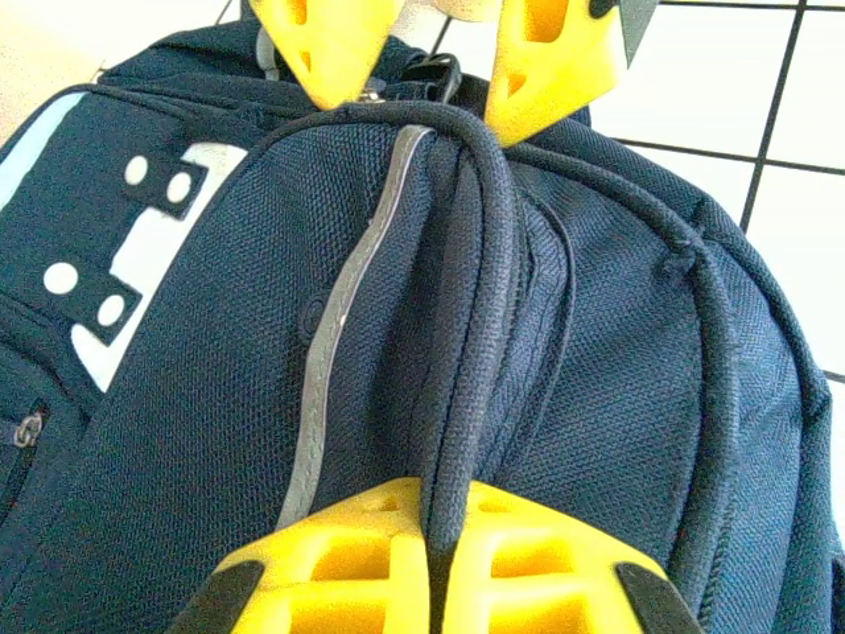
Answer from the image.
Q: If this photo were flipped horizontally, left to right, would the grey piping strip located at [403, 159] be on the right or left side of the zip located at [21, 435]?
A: left
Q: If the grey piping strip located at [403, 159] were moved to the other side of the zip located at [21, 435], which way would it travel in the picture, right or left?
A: left
